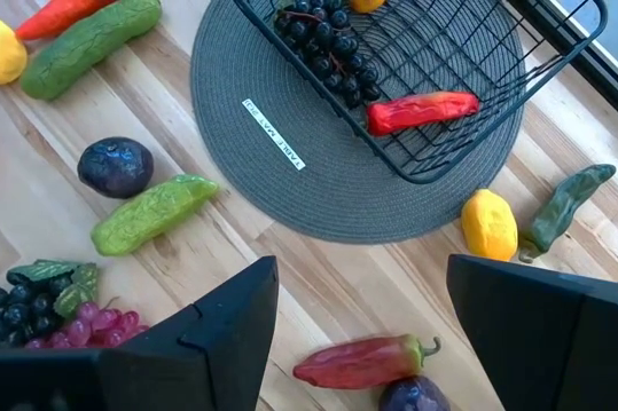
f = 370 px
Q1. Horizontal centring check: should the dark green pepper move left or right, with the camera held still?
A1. Left

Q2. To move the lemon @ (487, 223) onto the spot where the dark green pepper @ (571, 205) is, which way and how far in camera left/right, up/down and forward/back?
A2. Right: 0.095 m / up: 0.018 m / forward: 0.021 m

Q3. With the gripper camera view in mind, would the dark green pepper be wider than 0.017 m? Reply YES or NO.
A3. YES

